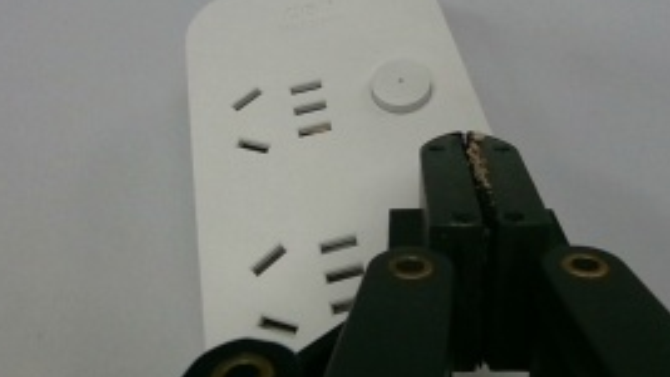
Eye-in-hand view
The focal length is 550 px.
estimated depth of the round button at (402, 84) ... 13 cm
